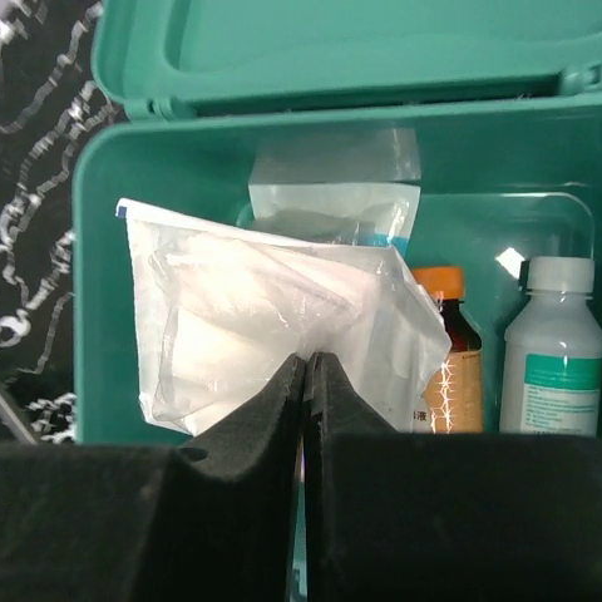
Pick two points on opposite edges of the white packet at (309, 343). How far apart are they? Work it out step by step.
Physical span: about 10.5 cm
Opposite edges: (135, 312), (437, 367)
Apparent span = sqrt((437 - 135)^2 + (367 - 312)^2) = 307 px
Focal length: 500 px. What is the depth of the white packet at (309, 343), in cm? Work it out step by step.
Depth = focal length * physical span / apparent span = 500 * 10.5 / 307 = 17.1 cm
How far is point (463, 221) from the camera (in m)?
0.266
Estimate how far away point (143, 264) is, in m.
0.160
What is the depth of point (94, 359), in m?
0.196
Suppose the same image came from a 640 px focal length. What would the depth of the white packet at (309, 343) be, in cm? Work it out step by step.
Depth = focal length * physical span / apparent span = 640 * 10.5 / 307 = 21.9 cm
